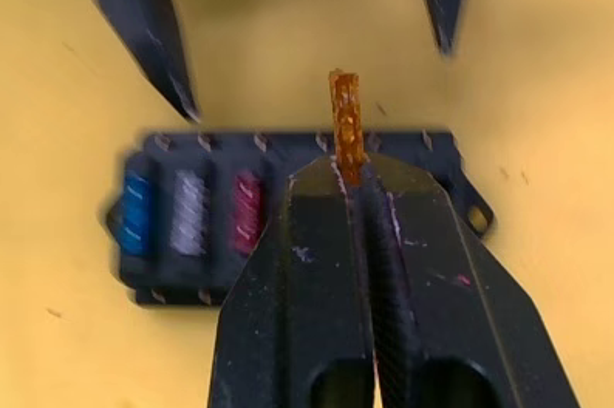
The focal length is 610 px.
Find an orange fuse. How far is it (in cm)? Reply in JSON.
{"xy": [350, 152], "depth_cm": 9.1}
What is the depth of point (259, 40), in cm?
19.3
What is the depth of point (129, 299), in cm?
17.9
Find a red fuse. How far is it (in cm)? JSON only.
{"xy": [246, 221], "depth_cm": 15.8}
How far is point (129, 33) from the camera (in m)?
0.157
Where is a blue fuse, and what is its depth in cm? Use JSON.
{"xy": [136, 193], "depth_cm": 16.1}
